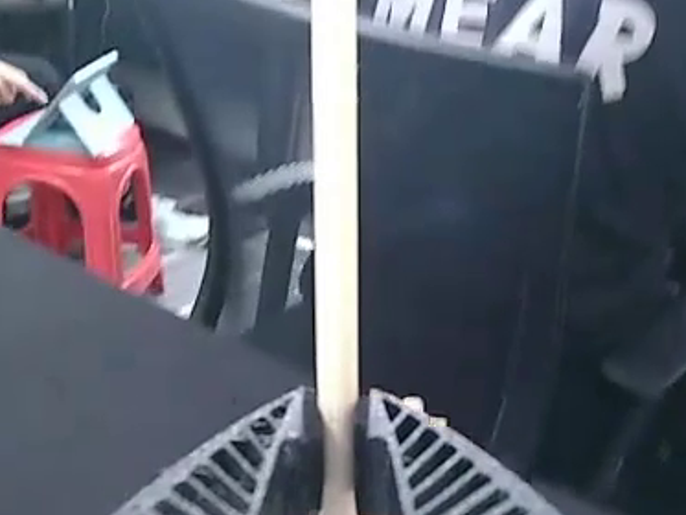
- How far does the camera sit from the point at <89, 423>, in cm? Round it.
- In this image, the depth of the point at <89, 423> is roughly 46 cm.
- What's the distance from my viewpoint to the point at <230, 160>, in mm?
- In this image, the depth of the point at <230, 160> is roughly 762 mm.
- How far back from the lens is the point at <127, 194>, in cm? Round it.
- From the lens, the point at <127, 194> is about 147 cm away.
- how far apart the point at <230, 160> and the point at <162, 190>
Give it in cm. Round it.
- The vector from the point at <230, 160> to the point at <162, 190> has a length of 108 cm.
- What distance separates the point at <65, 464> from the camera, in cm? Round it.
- The camera sees the point at <65, 464> at a depth of 43 cm.
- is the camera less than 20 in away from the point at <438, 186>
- No
